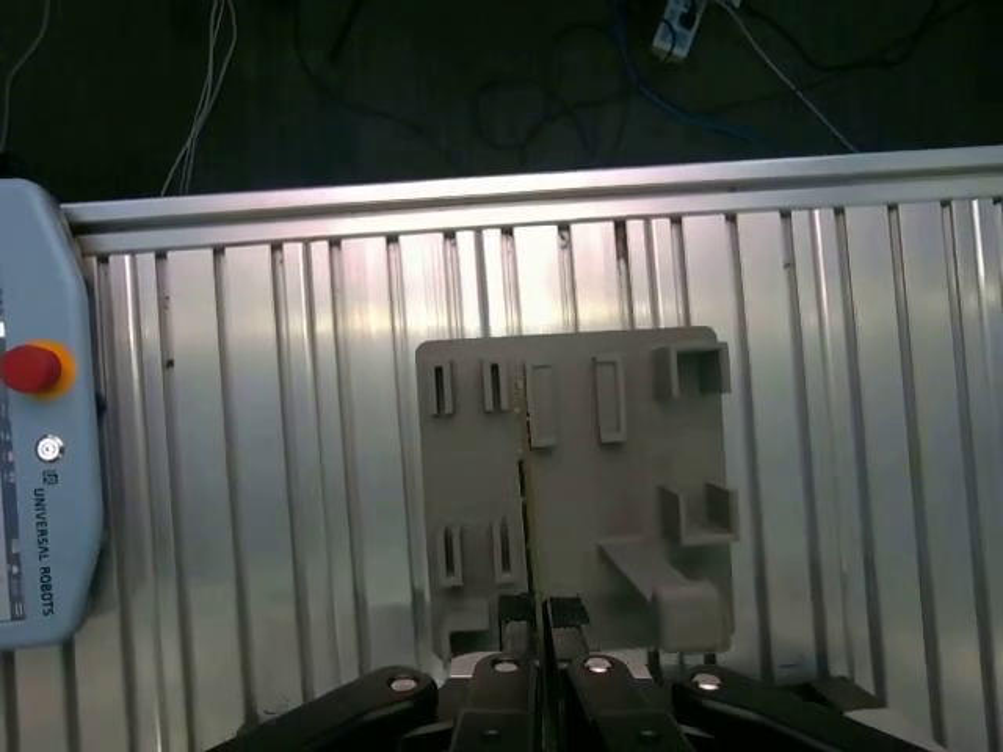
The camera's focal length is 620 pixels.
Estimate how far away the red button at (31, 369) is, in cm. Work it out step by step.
True size ≈ 2.8 cm
Opposite edges: (31, 345), (31, 392)
Apparent size = 392 − 345 = 47 px
Distance from the camera = focal length × true size ÷ apparent size = 620 × 2.8 ÷ 47 = 36.9 cm
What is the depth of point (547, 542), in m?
0.42
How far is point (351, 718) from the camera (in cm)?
9.6
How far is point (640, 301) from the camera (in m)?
0.43
